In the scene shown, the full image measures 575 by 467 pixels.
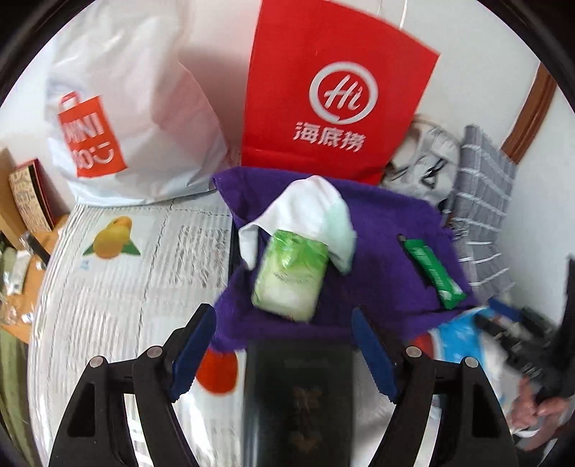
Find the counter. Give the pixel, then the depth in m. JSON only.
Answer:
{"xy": [119, 272], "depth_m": 0.196}

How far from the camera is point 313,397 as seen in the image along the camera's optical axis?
0.122 m

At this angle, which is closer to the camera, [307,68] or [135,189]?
[307,68]

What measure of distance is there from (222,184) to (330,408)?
0.237m

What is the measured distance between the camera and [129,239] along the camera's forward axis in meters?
0.219

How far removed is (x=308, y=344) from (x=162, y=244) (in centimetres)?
19.2

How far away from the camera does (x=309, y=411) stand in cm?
11.6

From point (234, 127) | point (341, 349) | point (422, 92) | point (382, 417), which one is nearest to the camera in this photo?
point (341, 349)

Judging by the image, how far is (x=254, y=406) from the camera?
11.4 cm

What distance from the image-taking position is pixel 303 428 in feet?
0.356

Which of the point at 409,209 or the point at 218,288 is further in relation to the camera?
the point at 409,209

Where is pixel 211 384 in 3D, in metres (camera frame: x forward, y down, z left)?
(0.163, 0.121, 0.064)

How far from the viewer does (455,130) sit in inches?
10.00

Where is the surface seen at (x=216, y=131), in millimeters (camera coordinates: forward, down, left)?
(243, -150, 86)

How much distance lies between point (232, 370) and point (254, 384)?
0.062 m

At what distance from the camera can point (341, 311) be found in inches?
8.74

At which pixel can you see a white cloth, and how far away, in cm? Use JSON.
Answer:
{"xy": [316, 212], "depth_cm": 24.3}

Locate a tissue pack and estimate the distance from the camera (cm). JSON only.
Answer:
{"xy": [291, 276], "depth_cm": 19.6}

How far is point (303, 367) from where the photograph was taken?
0.133 m

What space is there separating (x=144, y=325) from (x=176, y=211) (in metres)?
0.146

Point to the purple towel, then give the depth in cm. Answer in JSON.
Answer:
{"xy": [377, 230], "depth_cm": 30.5}
